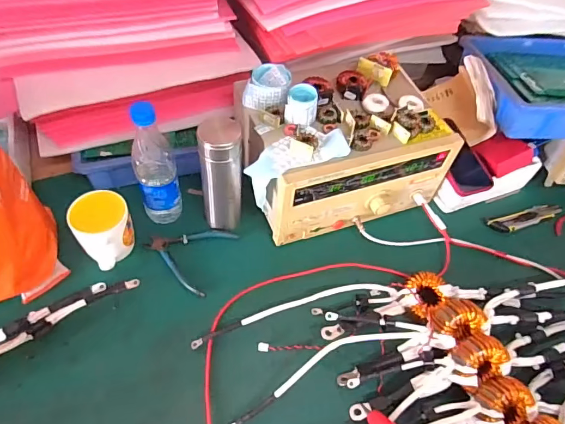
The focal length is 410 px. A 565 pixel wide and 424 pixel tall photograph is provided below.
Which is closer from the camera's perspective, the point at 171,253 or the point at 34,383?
the point at 34,383

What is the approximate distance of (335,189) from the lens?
633 mm

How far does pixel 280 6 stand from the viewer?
66.3 cm

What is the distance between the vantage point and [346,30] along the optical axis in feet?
2.489

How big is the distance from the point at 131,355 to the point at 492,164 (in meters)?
0.687

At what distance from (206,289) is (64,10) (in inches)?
18.74

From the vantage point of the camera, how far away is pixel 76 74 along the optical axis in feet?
2.293

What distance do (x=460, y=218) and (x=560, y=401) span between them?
1.118 ft

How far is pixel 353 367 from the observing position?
59.8 centimetres

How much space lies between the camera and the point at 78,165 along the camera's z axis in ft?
2.256

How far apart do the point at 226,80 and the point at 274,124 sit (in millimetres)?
210

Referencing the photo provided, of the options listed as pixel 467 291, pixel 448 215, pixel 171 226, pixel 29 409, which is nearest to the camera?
pixel 29 409

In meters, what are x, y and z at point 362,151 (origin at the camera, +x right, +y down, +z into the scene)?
(0.121, -0.091, 0.624)

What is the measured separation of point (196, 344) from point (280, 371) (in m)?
0.126

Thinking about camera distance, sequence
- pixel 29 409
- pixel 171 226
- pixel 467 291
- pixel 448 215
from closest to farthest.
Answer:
pixel 29 409 < pixel 467 291 < pixel 171 226 < pixel 448 215

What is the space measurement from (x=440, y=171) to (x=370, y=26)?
0.306 m

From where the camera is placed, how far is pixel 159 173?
25.57 inches

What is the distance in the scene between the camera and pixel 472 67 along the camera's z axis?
0.783 metres

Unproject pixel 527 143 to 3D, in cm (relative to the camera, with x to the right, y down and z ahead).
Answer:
(45.5, -12.7, 77.2)

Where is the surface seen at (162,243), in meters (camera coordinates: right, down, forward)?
(-0.198, 0.053, 0.682)

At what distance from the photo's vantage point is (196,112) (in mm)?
763

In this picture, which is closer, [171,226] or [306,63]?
[171,226]

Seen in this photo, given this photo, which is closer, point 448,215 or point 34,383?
point 34,383
